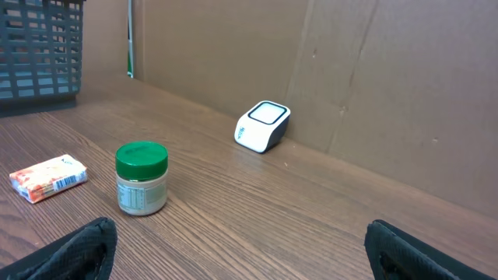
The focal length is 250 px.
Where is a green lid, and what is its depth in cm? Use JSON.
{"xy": [141, 155], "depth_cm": 33.0}
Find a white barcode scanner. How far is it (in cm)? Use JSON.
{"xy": [261, 124], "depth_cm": 56.9}
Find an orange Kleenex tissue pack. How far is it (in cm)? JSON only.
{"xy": [54, 175], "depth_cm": 35.7}
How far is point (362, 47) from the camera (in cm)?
53.5
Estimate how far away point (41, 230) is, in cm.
29.9
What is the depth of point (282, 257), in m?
0.321
